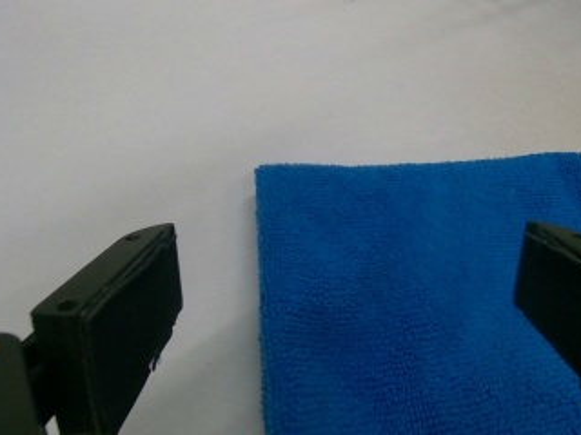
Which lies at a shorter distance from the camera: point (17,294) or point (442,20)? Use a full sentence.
Depth-wise, of point (17,294) and point (442,20), the nearer is point (17,294).
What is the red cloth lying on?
The cloth is blue; it's on a white surface.
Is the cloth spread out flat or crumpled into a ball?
The cloth is spread out flat.
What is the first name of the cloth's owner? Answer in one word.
Unknown
